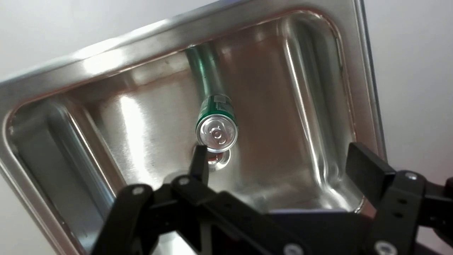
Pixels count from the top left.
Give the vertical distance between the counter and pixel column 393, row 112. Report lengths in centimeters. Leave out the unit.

0.0

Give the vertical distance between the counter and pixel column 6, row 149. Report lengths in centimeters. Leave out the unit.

1.5

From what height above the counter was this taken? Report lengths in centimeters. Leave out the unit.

30.8

